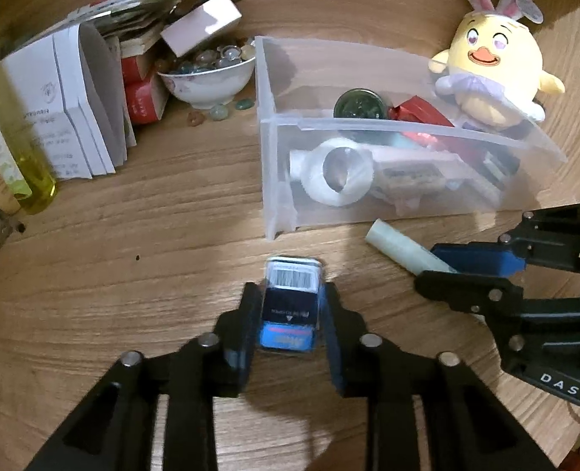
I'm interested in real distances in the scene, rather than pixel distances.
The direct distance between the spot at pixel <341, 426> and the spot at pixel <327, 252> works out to 3.7 inches.
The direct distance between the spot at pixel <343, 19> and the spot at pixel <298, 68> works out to 5.6 inches.
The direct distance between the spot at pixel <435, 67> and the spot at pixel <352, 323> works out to 10.9 inches.
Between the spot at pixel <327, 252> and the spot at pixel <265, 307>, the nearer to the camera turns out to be the spot at pixel <265, 307>.
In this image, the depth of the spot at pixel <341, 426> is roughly 3.7 inches.
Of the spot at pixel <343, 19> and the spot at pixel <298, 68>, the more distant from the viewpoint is the spot at pixel <343, 19>.
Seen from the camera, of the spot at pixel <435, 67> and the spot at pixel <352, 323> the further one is the spot at pixel <435, 67>.
